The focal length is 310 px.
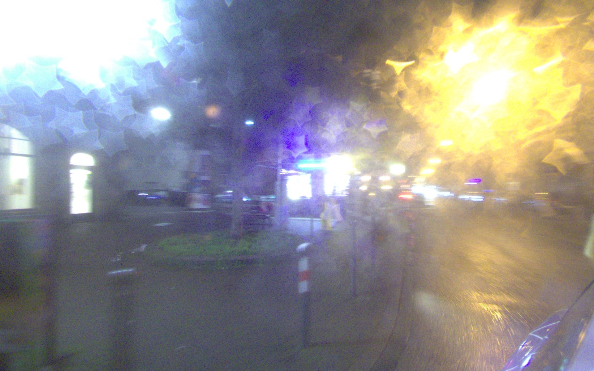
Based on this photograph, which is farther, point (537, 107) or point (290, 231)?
point (537, 107)

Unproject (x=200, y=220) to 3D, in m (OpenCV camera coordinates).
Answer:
(-4.00, 1.59, 13.26)

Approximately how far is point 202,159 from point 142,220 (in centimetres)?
685

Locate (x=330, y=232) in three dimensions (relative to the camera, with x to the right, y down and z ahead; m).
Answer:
(1.19, 1.55, 9.71)

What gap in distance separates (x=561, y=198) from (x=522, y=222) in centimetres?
976

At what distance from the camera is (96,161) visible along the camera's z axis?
12.8 m

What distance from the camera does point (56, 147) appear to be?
36.7 ft

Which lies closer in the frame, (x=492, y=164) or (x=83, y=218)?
(x=83, y=218)

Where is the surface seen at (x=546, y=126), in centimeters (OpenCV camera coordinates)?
(2633, -549, 3187)

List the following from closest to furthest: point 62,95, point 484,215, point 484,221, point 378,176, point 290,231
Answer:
1. point 290,231
2. point 62,95
3. point 484,221
4. point 484,215
5. point 378,176

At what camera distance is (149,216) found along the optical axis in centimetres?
1444

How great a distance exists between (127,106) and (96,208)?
4.56 meters

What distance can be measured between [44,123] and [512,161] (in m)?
51.6

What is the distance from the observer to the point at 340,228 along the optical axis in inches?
425

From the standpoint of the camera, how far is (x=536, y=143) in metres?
35.5

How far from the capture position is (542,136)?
1306 inches

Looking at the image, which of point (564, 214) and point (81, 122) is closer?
point (81, 122)

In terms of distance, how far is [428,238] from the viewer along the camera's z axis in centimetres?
936

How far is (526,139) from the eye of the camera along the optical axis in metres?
37.4

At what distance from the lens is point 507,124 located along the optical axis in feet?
149

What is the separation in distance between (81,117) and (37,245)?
619 cm

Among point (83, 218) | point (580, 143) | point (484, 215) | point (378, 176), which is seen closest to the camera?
point (83, 218)

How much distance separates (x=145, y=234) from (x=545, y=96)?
1557 inches
